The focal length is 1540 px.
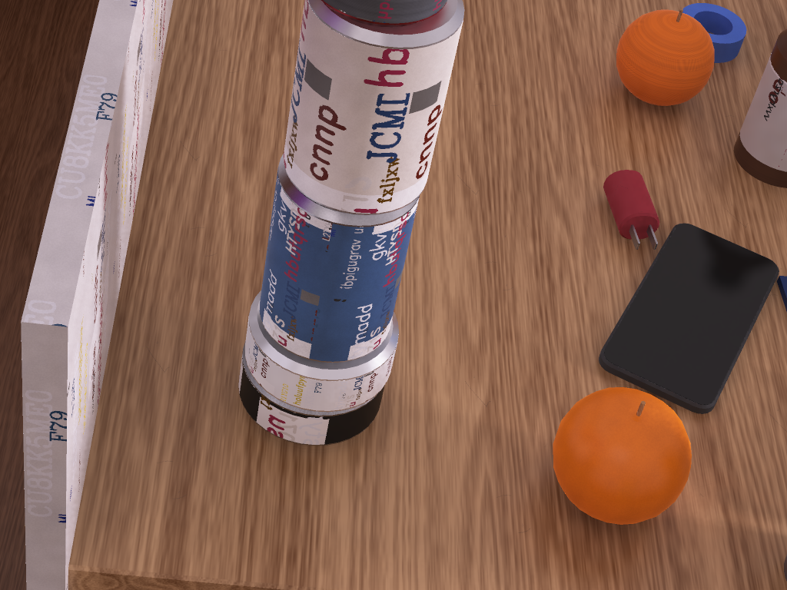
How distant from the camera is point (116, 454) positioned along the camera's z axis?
2.839 feet

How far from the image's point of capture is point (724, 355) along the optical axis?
985 millimetres

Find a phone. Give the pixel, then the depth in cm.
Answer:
(689,318), 100.4 cm

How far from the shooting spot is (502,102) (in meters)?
1.15

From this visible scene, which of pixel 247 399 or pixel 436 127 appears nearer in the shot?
pixel 436 127

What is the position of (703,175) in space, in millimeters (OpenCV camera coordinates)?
(226, -87, 1126)

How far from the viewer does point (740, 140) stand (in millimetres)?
1139

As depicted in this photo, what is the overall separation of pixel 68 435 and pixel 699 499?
15.07 inches

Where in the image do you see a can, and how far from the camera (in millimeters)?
[367, 107], 714 millimeters

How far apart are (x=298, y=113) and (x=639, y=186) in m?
0.39

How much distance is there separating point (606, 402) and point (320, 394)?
159mm

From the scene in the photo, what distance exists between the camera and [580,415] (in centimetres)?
85.9

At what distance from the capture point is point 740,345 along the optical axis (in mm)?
994

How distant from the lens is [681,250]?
3.445ft

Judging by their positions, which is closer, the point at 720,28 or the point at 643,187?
the point at 643,187

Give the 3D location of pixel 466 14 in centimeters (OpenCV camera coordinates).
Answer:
(5.8, -22.3, 122.4)

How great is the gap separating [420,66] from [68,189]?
17.6cm

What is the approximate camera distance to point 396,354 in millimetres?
952

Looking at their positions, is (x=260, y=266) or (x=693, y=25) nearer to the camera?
(x=260, y=266)
